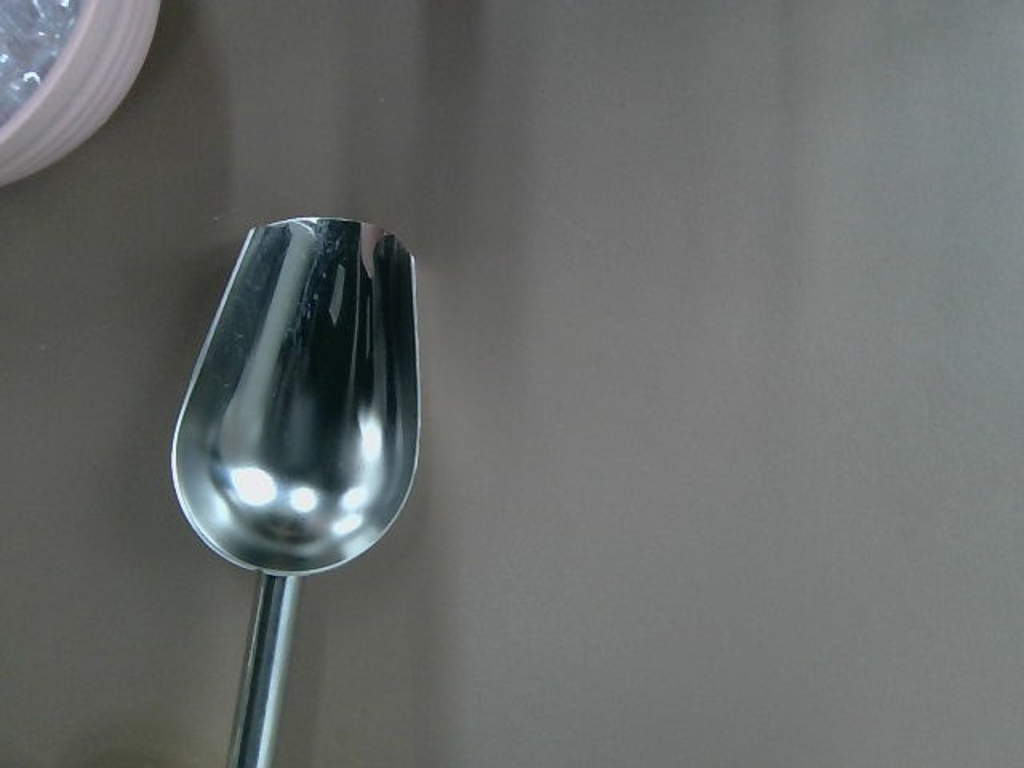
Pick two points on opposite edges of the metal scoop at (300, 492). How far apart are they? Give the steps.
True span ≈ 9.1 cm
Edges: (176, 492), (408, 492)
Apparent span = 408 - 176 = 232 px
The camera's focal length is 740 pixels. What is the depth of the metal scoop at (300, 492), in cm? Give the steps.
Depth = focal length * true span / apparent span = 740 * 9.1 / 232 = 29.0 cm
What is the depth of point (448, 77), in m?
0.314
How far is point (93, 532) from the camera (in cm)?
34.0
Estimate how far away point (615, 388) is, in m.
0.325
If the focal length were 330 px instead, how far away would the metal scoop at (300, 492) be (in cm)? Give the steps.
Depth = focal length * true span / apparent span = 330 * 9.1 / 232 = 12.9 cm
